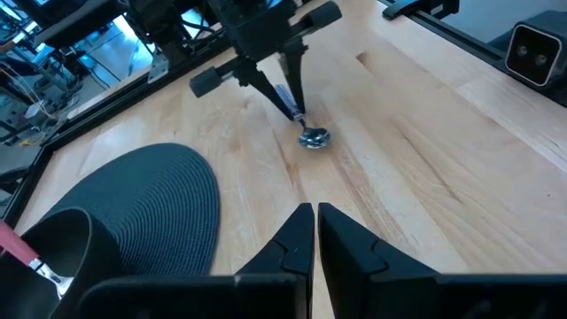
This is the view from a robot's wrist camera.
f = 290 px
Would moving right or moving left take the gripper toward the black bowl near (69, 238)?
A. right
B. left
B
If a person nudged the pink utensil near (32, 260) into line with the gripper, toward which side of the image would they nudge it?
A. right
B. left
A
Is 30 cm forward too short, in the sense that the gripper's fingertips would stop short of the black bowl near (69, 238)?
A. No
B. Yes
A
